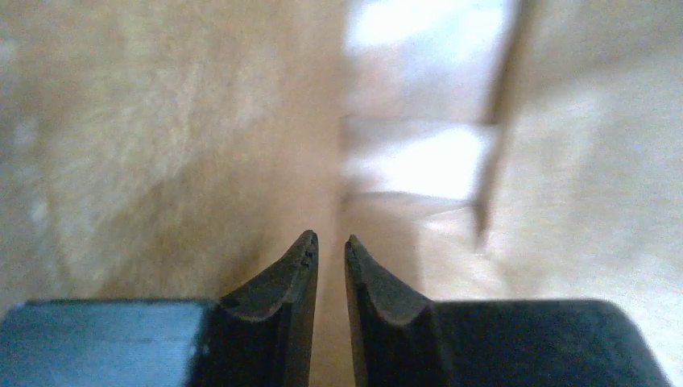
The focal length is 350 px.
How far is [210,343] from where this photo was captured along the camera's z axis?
3.3 cm

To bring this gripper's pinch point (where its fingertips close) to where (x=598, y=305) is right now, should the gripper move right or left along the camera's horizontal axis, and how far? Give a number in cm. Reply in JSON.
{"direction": "right", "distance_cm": 2.8}

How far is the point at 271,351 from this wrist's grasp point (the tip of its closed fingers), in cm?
10.0

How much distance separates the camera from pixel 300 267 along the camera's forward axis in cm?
10.1

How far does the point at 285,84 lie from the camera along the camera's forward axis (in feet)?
0.72

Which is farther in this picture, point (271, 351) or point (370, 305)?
point (370, 305)

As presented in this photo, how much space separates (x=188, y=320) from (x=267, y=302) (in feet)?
0.14

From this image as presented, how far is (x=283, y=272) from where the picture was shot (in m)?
0.10

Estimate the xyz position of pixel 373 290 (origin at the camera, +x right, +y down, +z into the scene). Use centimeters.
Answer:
(0.9, 2.2, 8.3)

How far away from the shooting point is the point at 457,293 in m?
0.33

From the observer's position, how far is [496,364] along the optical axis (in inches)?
1.16

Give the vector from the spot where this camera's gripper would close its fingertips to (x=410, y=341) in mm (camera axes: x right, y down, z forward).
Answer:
(11, -2, -111)

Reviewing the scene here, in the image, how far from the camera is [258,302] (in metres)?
0.07

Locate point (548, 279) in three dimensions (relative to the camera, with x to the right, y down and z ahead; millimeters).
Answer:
(198, 77, 321)

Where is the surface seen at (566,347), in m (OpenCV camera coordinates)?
(0.020, 0.013, 0.030)

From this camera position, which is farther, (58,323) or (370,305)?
(370,305)

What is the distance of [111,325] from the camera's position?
32 millimetres

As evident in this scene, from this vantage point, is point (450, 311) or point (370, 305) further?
point (370, 305)

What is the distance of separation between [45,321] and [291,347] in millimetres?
42

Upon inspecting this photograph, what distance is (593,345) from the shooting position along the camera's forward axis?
3.1 centimetres

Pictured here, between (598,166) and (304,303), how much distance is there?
31.6 cm

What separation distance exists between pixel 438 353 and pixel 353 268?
71 mm

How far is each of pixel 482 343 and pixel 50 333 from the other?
3.9cm
